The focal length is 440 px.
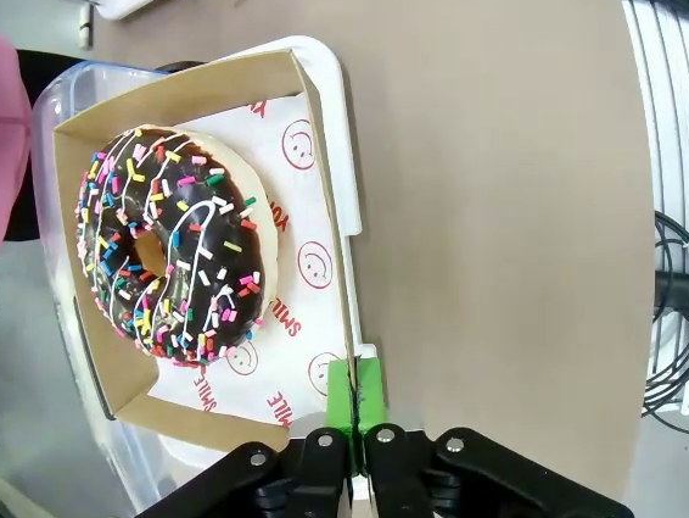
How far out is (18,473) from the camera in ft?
8.65

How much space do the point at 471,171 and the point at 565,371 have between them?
0.641 ft

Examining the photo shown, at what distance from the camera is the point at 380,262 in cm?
39.1

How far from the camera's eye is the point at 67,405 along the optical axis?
6.784ft

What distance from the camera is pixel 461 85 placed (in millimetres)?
338

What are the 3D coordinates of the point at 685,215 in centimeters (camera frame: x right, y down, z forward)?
(39.9, -4.9, 40.4)

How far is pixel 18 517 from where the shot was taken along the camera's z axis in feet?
9.55

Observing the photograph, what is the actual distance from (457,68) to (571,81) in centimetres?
9.7

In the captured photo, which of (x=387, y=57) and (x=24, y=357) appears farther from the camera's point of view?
(x=24, y=357)

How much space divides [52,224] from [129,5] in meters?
0.30

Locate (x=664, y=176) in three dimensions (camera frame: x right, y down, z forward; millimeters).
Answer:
(368, -94, 408)

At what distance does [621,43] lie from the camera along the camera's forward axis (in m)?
0.28

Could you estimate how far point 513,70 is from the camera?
321mm

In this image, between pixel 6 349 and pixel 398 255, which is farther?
pixel 6 349

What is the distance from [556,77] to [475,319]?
0.22 meters

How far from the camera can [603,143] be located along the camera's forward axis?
1.010ft

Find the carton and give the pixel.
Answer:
(186, 93)
